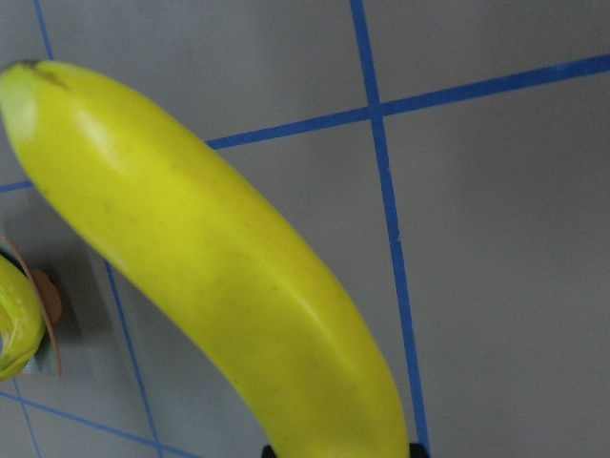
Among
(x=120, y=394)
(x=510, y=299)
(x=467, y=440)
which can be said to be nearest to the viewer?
(x=510, y=299)

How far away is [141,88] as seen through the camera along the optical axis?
0.47 meters

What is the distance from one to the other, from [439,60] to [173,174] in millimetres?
268

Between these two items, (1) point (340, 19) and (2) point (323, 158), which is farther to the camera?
(2) point (323, 158)

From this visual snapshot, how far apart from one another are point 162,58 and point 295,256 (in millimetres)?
407

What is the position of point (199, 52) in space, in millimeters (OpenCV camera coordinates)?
(-100, -165, 414)

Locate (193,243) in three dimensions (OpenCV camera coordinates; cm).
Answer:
(-2.4, 0.3, 9.3)

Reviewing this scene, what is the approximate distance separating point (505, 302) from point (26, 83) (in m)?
0.32

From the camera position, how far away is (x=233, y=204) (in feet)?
0.32

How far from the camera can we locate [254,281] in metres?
0.09

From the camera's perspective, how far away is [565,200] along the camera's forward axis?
29.1 cm

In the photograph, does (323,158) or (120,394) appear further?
(120,394)

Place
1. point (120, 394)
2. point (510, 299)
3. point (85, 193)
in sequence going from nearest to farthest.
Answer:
point (85, 193), point (510, 299), point (120, 394)

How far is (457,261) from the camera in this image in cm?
33.8

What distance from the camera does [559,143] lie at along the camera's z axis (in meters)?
0.28

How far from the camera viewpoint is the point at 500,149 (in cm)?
30.3

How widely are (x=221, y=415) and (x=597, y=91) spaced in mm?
501

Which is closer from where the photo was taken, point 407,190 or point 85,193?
point 85,193

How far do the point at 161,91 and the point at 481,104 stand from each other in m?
0.31

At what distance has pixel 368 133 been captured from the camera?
34.9 cm

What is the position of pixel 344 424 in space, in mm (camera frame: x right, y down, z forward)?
(9, 45, 101)

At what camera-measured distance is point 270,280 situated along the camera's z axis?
0.10 metres

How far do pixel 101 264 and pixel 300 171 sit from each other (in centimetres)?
34.9
